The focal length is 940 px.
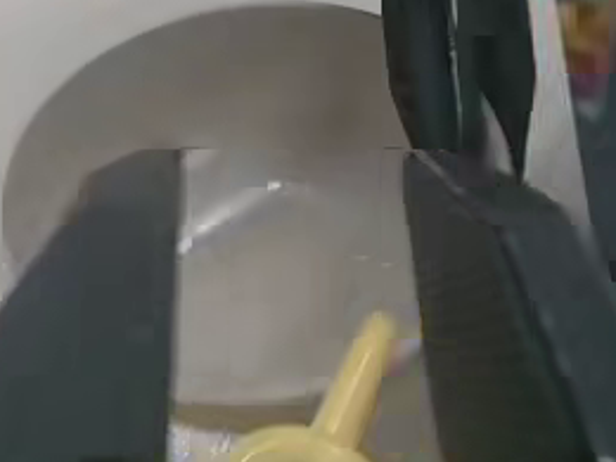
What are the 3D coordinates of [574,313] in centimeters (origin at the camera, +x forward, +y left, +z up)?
(6.7, -1.8, -0.5)

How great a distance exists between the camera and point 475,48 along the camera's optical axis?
0.247 metres

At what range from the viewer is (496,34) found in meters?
0.248

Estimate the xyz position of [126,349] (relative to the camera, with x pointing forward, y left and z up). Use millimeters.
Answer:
(64, 12, -8)

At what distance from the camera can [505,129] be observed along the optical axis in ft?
0.846

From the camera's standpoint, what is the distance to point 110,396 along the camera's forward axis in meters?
0.061

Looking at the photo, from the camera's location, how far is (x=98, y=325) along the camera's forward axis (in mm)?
65

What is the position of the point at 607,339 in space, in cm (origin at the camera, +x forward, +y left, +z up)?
(6.5, -2.0, -0.7)

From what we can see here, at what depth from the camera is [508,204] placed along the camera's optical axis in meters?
0.078

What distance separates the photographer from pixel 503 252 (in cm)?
7.2

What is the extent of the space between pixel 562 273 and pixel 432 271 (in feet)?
0.081

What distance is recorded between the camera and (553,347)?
6.5 cm

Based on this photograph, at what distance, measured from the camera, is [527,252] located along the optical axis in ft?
0.234
